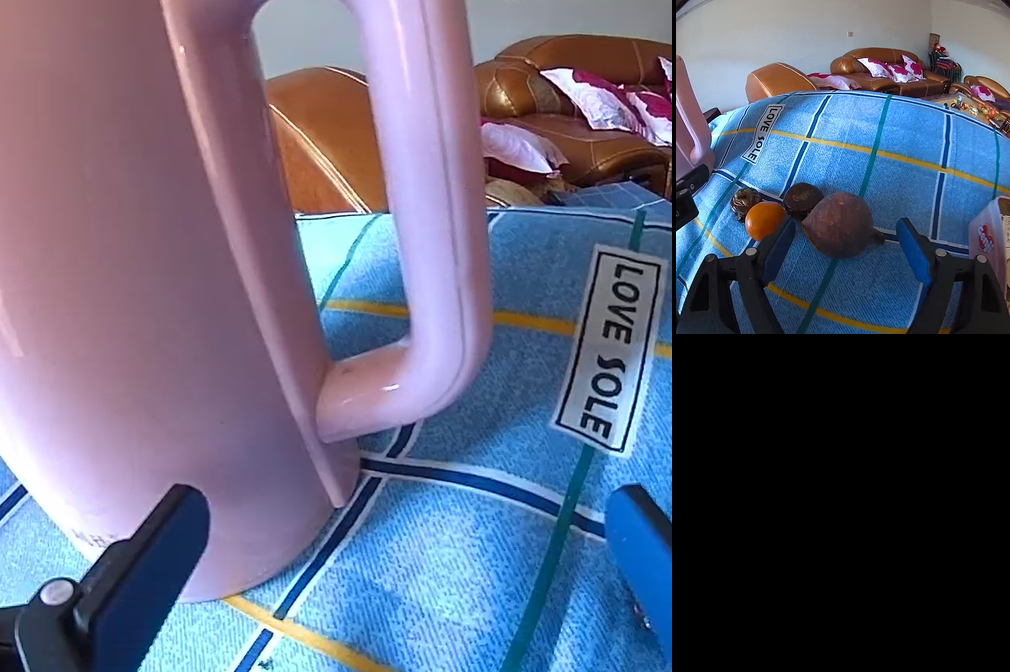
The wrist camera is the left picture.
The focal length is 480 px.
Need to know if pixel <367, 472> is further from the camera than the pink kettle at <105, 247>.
yes
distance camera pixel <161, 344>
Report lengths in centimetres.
Estimated at 11.3 centimetres.
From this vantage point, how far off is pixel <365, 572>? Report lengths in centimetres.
Approximately 15.6 centimetres.
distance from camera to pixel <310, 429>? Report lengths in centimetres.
Estimated at 15.6 centimetres.
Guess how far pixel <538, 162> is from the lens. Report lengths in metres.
It's 1.079 metres away.
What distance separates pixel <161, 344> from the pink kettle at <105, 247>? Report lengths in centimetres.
Estimated: 2.8 centimetres.
